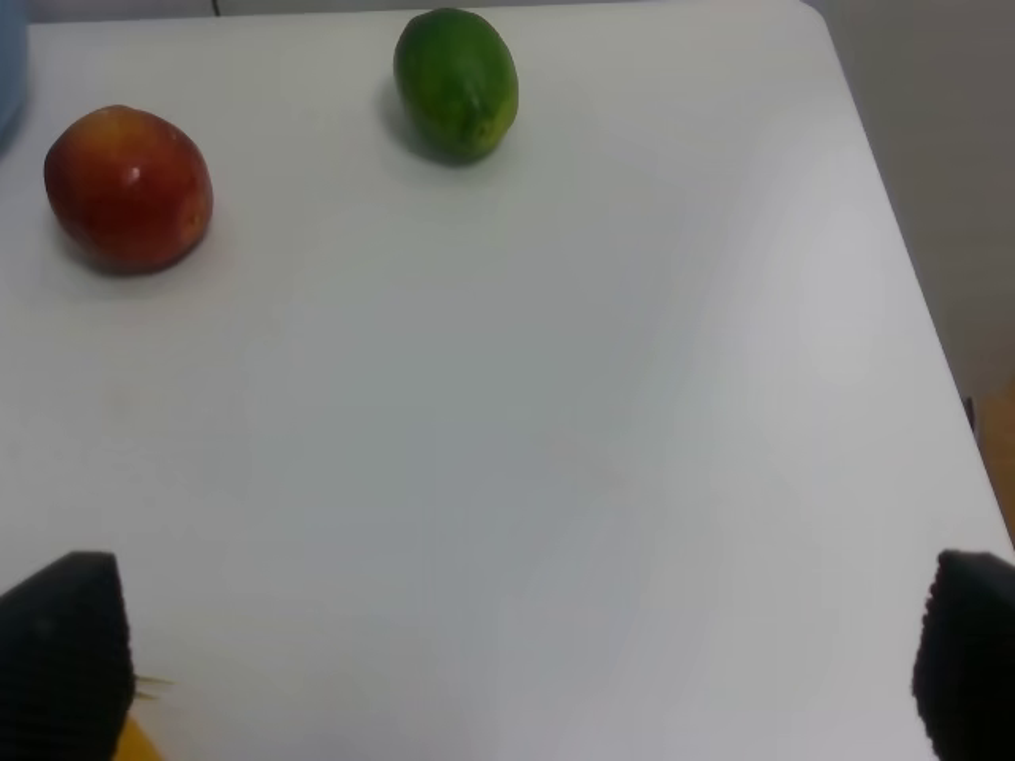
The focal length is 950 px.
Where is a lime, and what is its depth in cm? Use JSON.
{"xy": [455, 78], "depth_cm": 48.0}
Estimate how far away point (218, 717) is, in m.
0.346
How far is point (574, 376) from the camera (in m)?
0.436
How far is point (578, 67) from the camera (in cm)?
58.0
